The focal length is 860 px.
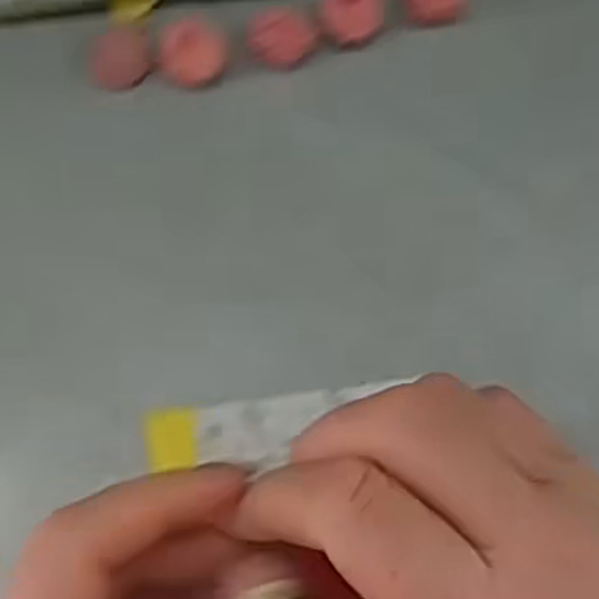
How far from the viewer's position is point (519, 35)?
1.039 feet

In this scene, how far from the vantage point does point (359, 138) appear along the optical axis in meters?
0.30

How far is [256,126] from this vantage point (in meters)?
0.30

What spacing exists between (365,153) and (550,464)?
0.453 ft

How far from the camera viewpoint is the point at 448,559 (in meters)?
0.18

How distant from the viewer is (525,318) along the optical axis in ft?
0.96

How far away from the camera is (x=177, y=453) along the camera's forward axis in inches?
10.12

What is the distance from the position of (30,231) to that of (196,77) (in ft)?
0.25

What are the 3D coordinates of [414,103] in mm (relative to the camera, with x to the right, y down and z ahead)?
(38, -66, 307)

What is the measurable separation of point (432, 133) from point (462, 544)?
165 mm

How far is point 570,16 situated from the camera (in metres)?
0.32

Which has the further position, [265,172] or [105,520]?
[265,172]

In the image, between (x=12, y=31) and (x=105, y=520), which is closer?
(x=105, y=520)

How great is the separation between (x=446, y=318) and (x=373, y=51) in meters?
0.10

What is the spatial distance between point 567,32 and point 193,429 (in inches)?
7.50

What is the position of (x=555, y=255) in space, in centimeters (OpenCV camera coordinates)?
(8.5, -1.4, 30.0)

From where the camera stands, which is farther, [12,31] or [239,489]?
[12,31]

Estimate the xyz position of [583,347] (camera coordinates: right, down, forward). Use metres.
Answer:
(0.093, 0.017, 0.295)

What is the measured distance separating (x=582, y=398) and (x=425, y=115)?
10.8 cm

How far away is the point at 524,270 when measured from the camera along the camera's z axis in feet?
0.98

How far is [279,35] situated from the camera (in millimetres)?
300
